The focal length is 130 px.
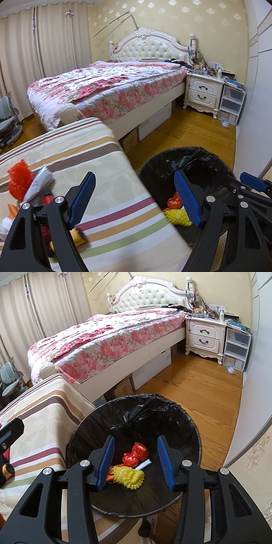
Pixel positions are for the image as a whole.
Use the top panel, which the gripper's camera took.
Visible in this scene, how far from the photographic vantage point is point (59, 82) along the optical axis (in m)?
1.185

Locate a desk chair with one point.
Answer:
(7, 123)

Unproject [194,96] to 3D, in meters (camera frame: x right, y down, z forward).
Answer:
(0.808, -0.553, 1.588)

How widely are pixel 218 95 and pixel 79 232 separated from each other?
1.825 meters

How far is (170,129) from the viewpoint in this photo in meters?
1.404

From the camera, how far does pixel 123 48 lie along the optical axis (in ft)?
7.296

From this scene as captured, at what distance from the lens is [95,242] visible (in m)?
0.119

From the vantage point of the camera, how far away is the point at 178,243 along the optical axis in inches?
4.63

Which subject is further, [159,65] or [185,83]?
[185,83]

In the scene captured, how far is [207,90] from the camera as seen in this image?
4.703 ft

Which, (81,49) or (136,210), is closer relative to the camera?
(136,210)

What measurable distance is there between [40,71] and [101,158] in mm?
2806

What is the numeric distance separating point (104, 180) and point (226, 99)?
1.786 m

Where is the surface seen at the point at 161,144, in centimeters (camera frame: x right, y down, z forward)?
(23.9, 8.0, 120.9)

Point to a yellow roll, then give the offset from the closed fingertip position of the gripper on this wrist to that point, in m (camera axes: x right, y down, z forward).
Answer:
[77, 235], offset (-0.071, 0.082, -0.020)

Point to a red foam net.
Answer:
(18, 184)

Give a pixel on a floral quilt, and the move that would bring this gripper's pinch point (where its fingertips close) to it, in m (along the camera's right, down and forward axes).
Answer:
[112, 87], offset (-0.144, -0.335, 0.611)

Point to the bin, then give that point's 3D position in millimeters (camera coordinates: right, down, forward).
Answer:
(174,158), at (111, 65, 352)

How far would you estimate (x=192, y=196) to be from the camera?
0.076 metres

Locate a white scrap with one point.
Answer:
[3,225]

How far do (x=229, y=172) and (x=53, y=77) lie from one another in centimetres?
222.7

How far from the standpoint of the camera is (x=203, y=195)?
7.5cm

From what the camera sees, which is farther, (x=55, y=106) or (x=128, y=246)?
(x=55, y=106)
